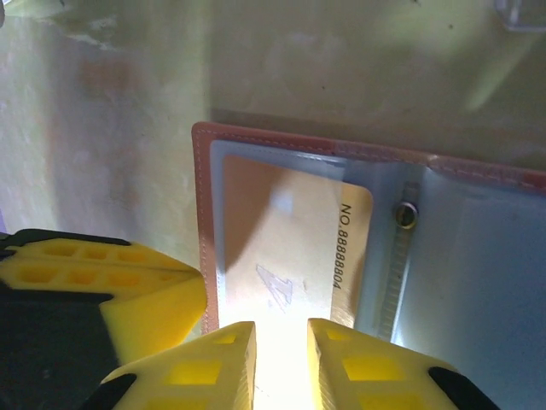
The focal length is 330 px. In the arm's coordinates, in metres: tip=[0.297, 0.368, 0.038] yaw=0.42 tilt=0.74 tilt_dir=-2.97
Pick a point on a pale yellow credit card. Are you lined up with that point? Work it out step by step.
Pale yellow credit card: at (296, 225)
Going straight down, the gripper lands at: (309, 315)
Error right in the image ≈ -0.004 m
Error up in the image ≈ 0.028 m
Image right, in the arm's axes = (cos(yaw), sin(yaw)) = (cos(0.42), sin(0.42)) = (0.913, 0.408)
Image up, in the arm's axes = (-sin(yaw), cos(yaw)) = (-0.408, 0.913)
Move = error right × image right + error up × image up = -0.004 × (0.913, 0.408) + 0.028 × (-0.408, 0.913) = (-0.015, 0.024) m
Target = tip + move = (0.297, 0.368) + (-0.015, 0.024) = (0.282, 0.392) m
Length of the move = √((-0.015)² + 0.024²) = 0.028 m
Lined up (within 0.02 m)? 0.028 ≥ 0.02, so no
